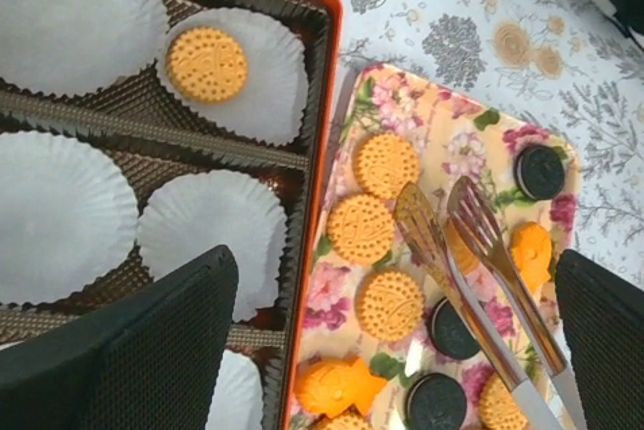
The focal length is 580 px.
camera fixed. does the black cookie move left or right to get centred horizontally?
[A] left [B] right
A
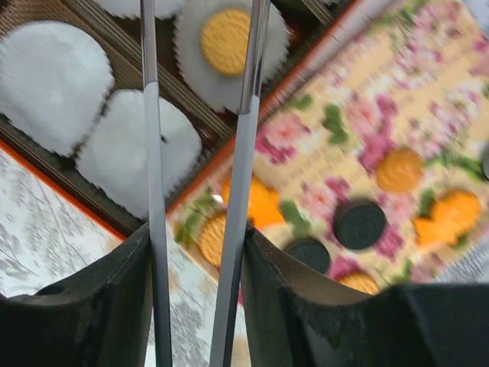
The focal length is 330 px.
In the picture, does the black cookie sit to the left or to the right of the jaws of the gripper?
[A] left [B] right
B
